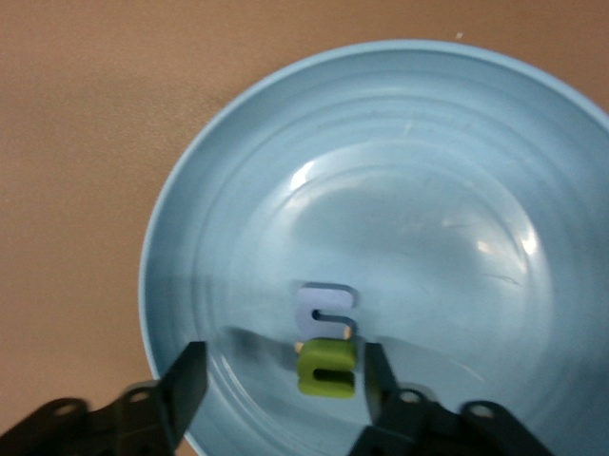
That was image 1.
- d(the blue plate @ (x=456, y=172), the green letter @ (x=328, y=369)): 0.10 metres
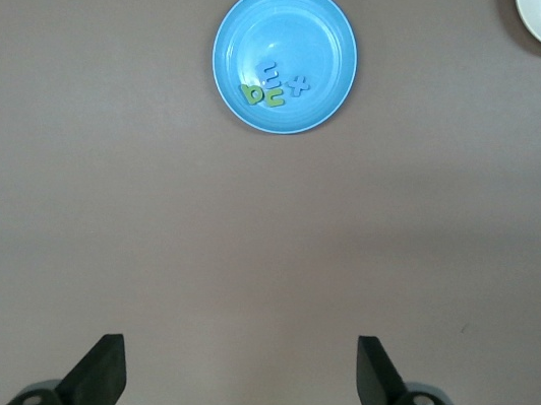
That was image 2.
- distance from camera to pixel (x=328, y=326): 0.64 metres
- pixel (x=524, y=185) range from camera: 0.59 metres
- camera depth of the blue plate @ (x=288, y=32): 0.56 metres
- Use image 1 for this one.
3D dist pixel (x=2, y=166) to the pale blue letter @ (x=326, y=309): 0.17 metres
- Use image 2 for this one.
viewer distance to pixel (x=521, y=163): 0.59 metres
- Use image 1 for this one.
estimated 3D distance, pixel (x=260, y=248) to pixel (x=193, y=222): 0.03 metres
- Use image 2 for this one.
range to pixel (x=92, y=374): 0.12 metres
